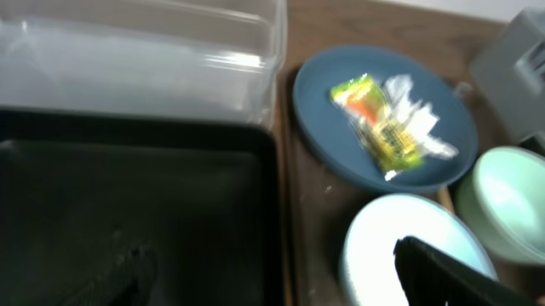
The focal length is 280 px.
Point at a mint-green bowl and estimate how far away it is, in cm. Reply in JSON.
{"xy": [500, 199], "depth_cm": 30.9}
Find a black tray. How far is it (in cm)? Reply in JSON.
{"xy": [116, 183], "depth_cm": 25.1}
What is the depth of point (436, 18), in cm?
52.1
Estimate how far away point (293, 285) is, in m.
0.232
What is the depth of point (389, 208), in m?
0.239
